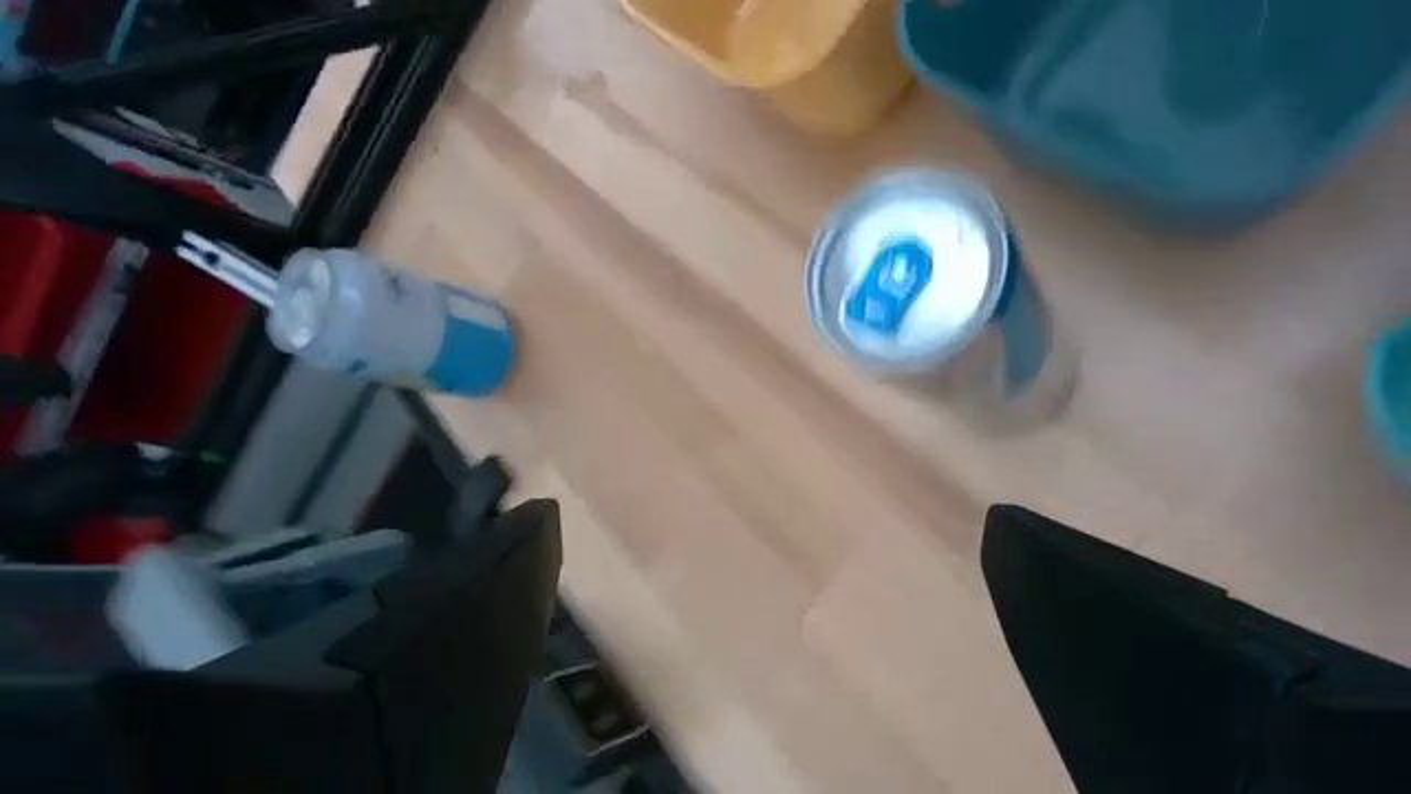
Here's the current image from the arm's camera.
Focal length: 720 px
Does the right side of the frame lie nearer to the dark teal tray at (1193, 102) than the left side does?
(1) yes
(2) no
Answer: (1) yes
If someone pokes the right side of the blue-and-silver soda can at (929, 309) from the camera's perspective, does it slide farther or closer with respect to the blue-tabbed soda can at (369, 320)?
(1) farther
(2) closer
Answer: (2) closer
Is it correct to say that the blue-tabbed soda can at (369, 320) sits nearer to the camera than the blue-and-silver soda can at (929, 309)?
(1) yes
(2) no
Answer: (2) no
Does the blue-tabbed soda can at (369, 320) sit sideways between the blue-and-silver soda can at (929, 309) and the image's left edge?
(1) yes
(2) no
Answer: (1) yes
